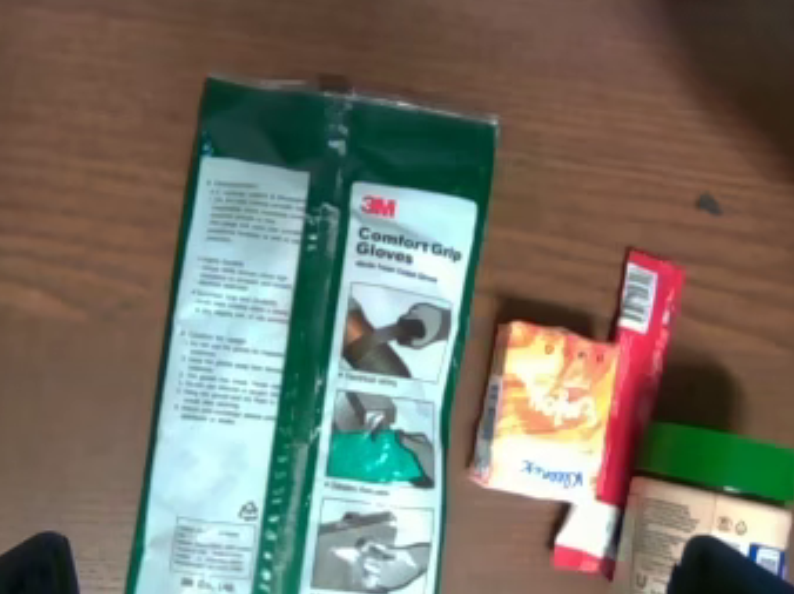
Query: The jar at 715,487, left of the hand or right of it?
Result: Right, I think.
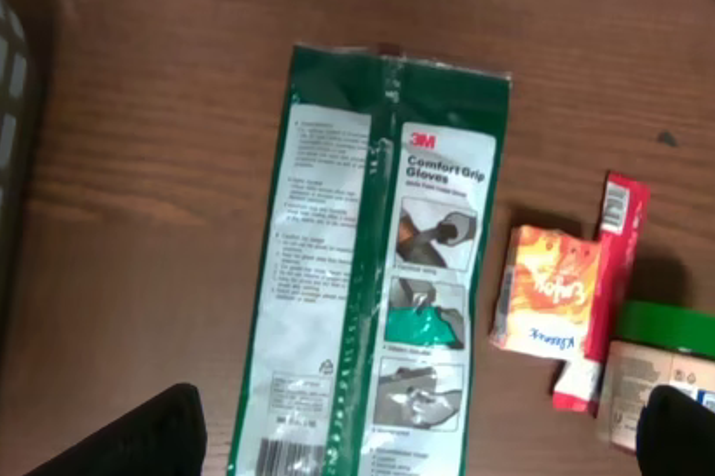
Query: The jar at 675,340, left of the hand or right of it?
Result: Right, I think.
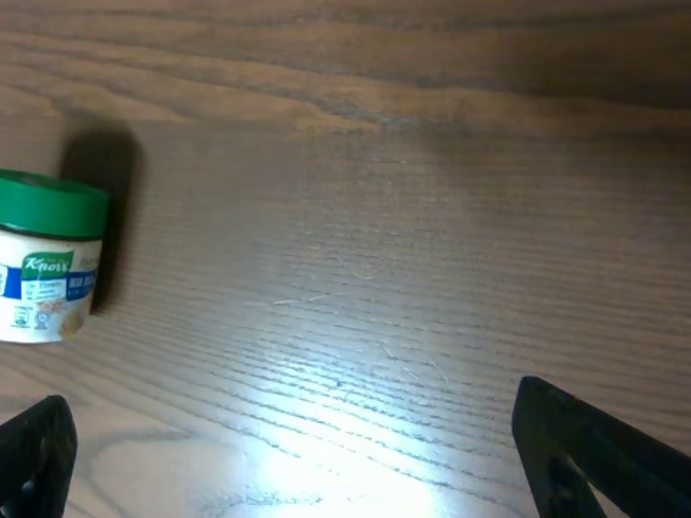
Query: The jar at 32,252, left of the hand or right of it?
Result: Left, I think.
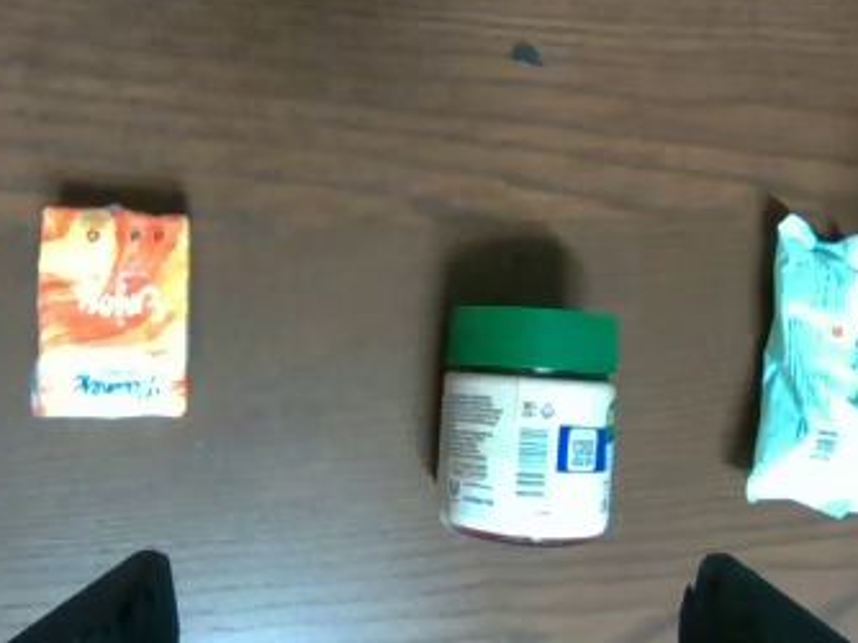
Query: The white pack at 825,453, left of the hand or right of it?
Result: Right, I think.
